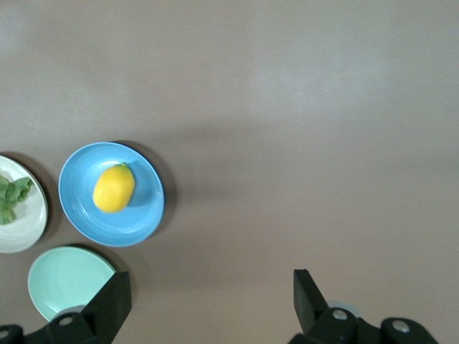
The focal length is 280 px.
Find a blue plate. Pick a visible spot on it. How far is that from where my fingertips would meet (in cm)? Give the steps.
Where the fingertips would meet: pixel (213, 274), depth ≈ 16.4 cm
Blue plate: pixel (126, 227), depth ≈ 53.5 cm
Ahead = object depth - fingertip depth = 53.5 - 16.4 = 37.1 cm
Right of the fingertips ≈ -19.2 cm
Down from the fingertips ≈ 4.6 cm
Distance = sqrt(ahead^2 + right^2 + down^2) = sqrt(37.1^2 + (-19.2)^2 + 4.6^2) = 42.0 cm
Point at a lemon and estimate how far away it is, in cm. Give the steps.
Pixel: (113, 189)
Edge pixels: (106, 212), (122, 163)
Span in the image = sqrt((122 - 106)^2 + (212 - 163)^2) = 52 px
Real span ≈ 8.8 cm
Distance = focal length * real span / span in the image = 280 * 8.8 / 52 = 47.4 cm
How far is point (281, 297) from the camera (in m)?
0.552
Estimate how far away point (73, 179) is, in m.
0.519
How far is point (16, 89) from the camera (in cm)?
51.1
